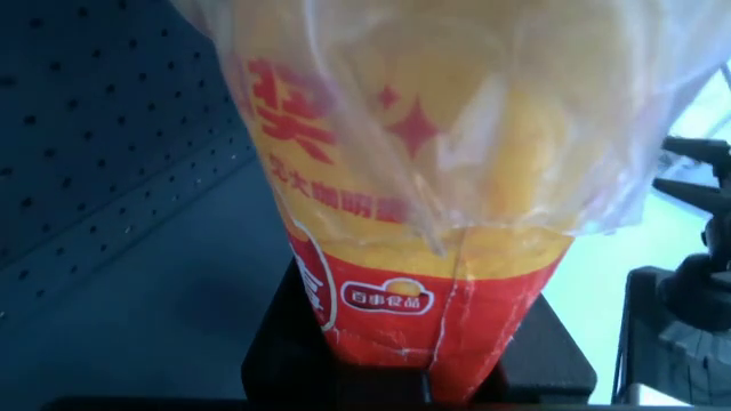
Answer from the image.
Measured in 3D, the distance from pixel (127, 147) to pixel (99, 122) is 0.031 m.
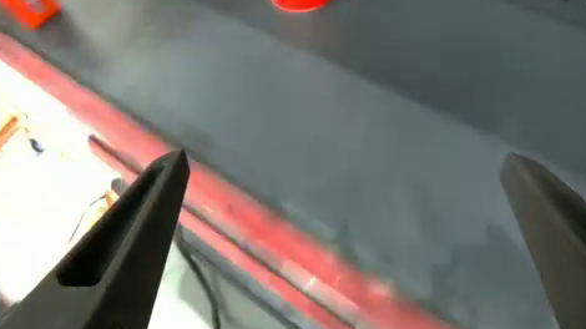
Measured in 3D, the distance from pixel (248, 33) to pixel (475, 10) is 0.214 m.
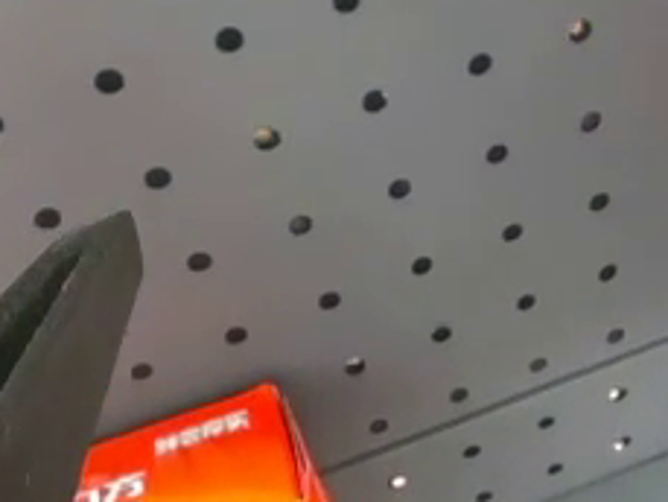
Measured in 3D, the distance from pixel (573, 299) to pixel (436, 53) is 0.089 m.
